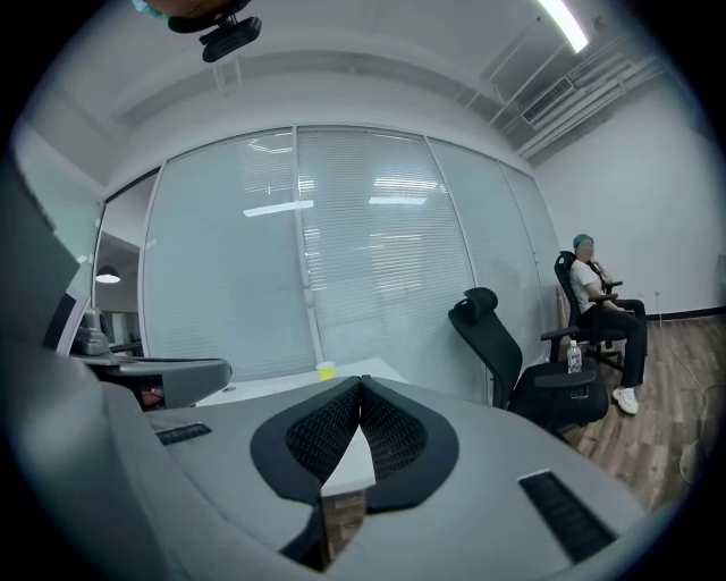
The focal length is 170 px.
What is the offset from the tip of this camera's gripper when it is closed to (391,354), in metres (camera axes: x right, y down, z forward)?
(0.160, 0.289, 0.752)

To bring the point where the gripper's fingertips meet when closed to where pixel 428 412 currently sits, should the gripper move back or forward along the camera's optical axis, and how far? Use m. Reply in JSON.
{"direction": "back", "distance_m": 0.041}

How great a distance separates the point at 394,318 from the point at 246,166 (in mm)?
1270

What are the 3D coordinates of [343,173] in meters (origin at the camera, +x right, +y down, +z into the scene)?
(-0.120, -0.714, 0.923)

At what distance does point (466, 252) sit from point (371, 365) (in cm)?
95.4

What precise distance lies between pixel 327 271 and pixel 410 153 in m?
1.101

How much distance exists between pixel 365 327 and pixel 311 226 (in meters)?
0.595

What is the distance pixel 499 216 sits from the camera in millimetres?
1194

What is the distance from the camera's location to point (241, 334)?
70.7cm

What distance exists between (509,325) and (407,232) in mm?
1073

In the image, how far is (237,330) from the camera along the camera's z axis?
0.704 meters

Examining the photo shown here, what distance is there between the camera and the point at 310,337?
2.567 feet

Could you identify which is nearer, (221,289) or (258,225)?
(221,289)

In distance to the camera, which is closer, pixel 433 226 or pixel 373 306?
pixel 373 306

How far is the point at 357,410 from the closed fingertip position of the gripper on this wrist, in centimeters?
2.8

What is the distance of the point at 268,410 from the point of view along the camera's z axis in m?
0.064

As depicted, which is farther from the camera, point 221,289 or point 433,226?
point 433,226

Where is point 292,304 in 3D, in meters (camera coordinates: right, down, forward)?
(-0.338, 0.072, 0.781)

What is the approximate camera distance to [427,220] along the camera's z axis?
3.291 feet

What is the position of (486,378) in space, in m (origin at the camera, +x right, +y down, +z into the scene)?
(0.856, 0.617, 0.956)

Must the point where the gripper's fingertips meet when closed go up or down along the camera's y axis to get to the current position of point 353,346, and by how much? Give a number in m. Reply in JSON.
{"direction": "down", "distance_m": 0.231}

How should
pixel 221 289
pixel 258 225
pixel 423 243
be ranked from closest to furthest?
1. pixel 221 289
2. pixel 258 225
3. pixel 423 243

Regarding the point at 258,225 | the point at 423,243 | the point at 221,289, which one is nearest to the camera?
the point at 221,289

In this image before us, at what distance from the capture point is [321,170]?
896 millimetres

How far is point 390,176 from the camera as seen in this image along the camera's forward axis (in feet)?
3.254

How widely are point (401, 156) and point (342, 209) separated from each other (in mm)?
673

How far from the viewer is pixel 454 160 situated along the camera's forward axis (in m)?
1.168
